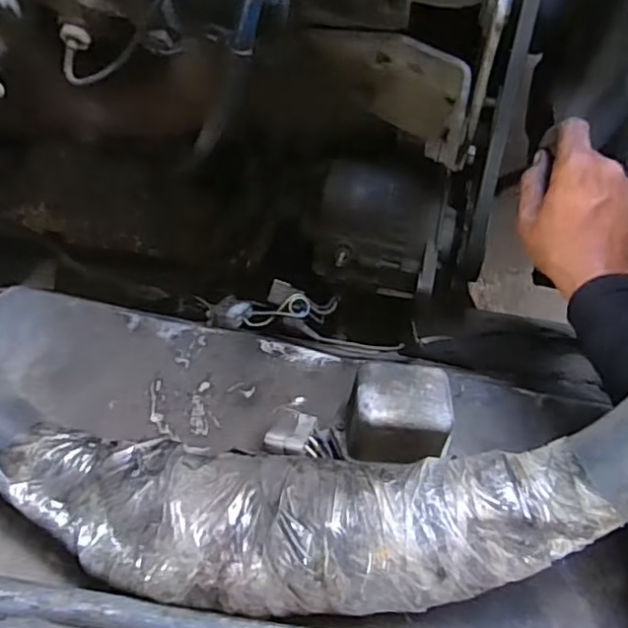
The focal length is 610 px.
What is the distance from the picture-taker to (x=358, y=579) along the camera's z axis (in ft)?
1.014

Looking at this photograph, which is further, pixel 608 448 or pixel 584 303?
pixel 584 303

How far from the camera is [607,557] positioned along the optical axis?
1.302 feet

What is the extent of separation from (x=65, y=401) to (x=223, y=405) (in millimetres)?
109

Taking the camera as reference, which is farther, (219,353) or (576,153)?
(219,353)

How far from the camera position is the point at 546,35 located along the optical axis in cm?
62.0

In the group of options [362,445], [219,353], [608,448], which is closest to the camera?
[608,448]

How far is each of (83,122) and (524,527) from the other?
43.2 centimetres

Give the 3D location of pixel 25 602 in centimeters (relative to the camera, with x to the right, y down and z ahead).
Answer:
(-14.6, 15.0, 32.8)

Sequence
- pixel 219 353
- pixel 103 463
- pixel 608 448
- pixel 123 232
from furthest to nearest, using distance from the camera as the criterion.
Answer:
pixel 123 232 → pixel 219 353 → pixel 103 463 → pixel 608 448

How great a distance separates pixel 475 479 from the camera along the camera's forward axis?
1.031 feet

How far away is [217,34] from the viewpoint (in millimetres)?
394

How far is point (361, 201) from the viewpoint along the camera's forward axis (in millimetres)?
546

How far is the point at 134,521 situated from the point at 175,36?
0.952 ft

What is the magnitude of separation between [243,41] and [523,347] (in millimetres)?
392

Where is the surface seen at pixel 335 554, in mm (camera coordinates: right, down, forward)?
(13, 124, 307)

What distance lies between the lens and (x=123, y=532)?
0.331 m

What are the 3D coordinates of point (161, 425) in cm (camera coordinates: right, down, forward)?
(-10.6, 8.2, 45.1)

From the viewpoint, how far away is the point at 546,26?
2.010 feet

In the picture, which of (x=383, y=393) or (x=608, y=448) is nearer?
(x=608, y=448)

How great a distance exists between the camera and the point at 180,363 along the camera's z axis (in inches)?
19.32

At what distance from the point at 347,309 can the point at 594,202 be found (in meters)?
0.283

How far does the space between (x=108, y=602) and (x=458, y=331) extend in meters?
0.392
